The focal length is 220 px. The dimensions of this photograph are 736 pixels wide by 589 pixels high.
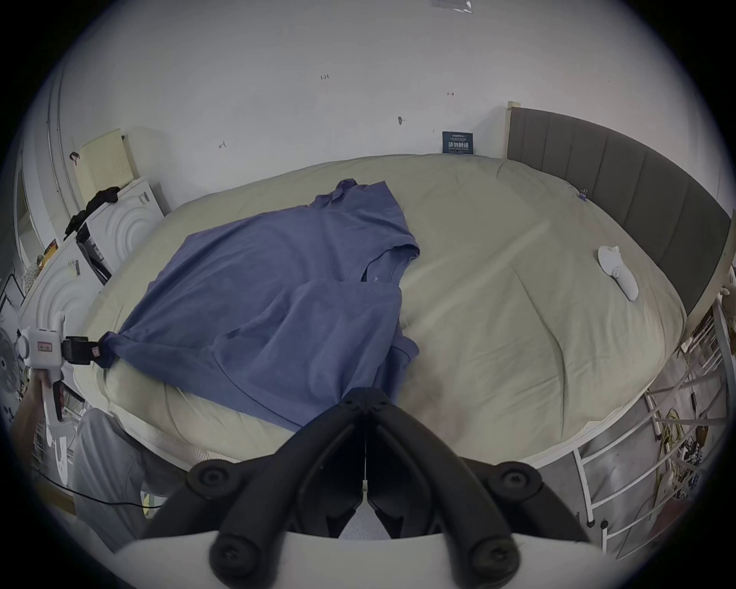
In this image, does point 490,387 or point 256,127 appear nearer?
point 490,387

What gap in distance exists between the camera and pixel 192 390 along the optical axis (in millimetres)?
196

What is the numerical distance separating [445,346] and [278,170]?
47.79 inches

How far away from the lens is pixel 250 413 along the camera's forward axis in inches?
7.24

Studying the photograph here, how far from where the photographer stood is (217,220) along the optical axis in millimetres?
578

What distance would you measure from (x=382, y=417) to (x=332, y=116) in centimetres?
119.8

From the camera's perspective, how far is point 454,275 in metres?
0.289

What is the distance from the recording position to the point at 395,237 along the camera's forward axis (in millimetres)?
345

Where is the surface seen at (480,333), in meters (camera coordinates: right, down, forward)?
(0.127, 0.043, 0.223)

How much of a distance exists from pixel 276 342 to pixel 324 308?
65 mm

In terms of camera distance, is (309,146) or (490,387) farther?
(309,146)

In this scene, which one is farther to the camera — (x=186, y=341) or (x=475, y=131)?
(x=475, y=131)

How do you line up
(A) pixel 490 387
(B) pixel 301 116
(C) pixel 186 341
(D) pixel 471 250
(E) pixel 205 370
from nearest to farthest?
1. (A) pixel 490 387
2. (E) pixel 205 370
3. (C) pixel 186 341
4. (D) pixel 471 250
5. (B) pixel 301 116

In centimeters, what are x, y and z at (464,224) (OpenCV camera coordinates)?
(18.4, -13.5, 37.8)

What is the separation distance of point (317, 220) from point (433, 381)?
0.368 m

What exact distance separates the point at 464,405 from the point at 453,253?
0.229 meters

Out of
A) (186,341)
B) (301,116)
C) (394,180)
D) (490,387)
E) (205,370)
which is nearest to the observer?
(490,387)

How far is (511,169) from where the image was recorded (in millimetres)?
646

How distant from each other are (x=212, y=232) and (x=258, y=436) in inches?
21.44

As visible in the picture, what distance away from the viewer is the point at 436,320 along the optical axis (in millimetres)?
242

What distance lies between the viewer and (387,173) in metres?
0.649

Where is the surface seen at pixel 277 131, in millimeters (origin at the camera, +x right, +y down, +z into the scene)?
(-464, -836, 850)

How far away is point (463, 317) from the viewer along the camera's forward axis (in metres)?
0.241
